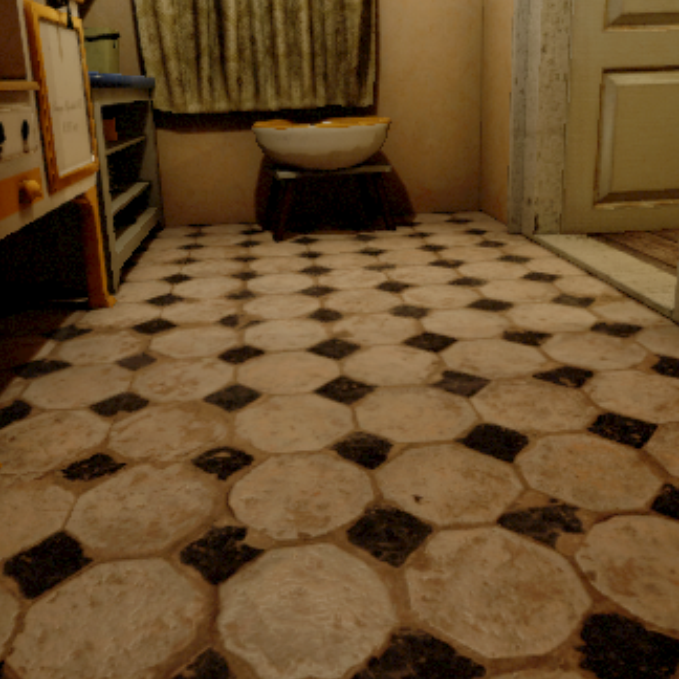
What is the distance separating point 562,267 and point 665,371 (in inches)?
39.5

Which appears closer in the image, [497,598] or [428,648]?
[428,648]

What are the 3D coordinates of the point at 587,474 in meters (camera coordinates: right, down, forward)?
(0.47, 0.25, 1.34)

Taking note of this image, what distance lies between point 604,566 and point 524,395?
592mm

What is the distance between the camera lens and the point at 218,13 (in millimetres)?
3202

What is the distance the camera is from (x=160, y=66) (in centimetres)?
330

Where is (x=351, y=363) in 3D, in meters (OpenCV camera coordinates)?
(0.03, 0.05, 1.86)

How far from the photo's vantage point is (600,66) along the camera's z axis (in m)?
2.81

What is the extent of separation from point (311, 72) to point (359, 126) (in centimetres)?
64

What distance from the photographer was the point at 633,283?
235 centimetres

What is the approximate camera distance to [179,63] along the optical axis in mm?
3332

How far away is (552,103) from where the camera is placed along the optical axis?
2880 mm

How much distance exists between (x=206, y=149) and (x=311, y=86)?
68cm

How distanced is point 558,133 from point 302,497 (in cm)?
230

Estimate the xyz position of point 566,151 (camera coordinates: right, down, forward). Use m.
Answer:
(1.02, -0.85, 2.94)

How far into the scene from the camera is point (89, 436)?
1523mm

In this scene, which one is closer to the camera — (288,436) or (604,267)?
(288,436)

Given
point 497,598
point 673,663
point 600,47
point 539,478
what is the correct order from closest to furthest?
point 673,663 → point 497,598 → point 539,478 → point 600,47

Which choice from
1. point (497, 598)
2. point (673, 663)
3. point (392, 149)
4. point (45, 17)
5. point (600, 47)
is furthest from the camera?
point (392, 149)

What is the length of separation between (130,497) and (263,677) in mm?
495

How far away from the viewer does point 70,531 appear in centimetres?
122

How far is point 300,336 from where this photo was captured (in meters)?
2.06

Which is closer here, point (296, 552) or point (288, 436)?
point (296, 552)
